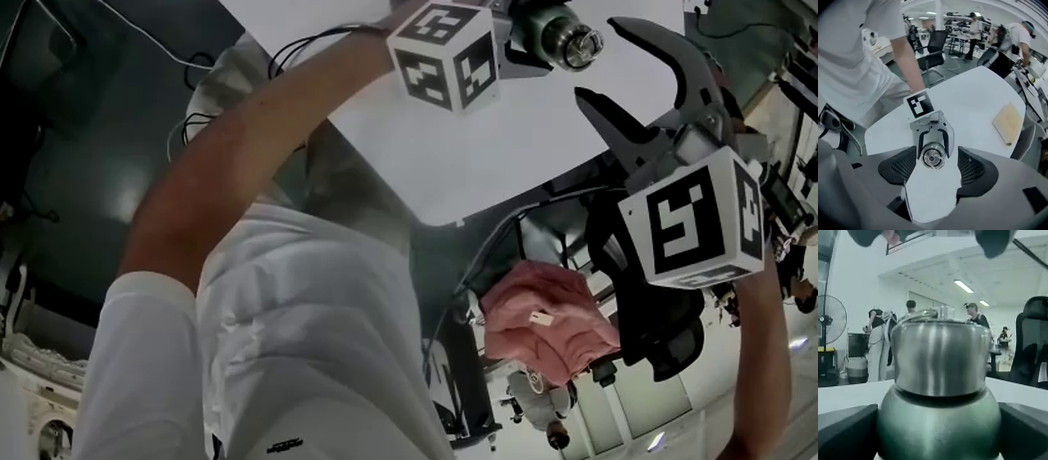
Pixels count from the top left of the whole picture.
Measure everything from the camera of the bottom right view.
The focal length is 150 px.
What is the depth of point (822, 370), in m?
2.29
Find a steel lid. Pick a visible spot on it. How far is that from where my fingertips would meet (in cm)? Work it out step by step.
Where the fingertips would meet: at (946, 404), depth ~ 11.0 cm
Steel lid: at (935, 355), depth ~ 6.9 cm
Ahead = object depth - fingertip depth = 6.9 - 11.0 = -4.1 cm
Right of the fingertips ~ -0.8 cm
Down from the fingertips ~ -4.4 cm
Straight-line distance = sqrt(ahead**2 + right**2 + down**2) = sqrt((-4.1)**2 + (-0.8)**2 + (-4.4)**2) = 6.1 cm
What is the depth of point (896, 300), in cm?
396.6
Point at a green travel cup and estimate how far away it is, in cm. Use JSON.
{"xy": [937, 420], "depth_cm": 6.6}
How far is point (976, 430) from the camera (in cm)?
6.7
